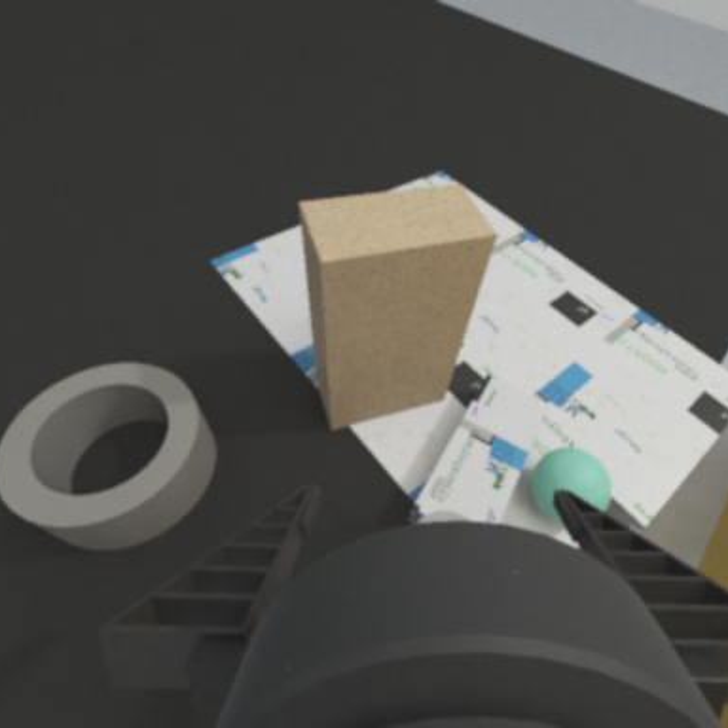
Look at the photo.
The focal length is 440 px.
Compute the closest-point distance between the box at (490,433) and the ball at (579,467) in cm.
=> 0.8
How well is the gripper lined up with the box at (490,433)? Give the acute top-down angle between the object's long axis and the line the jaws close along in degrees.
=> 62
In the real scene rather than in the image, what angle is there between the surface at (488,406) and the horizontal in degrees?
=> 0
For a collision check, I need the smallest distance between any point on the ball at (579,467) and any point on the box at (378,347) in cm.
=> 8.7
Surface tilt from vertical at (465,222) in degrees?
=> 90
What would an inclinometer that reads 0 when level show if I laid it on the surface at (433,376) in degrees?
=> 90
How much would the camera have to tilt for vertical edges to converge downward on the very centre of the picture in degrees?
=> 37
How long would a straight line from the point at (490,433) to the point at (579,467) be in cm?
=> 6.4
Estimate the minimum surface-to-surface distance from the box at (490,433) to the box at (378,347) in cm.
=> 2.2
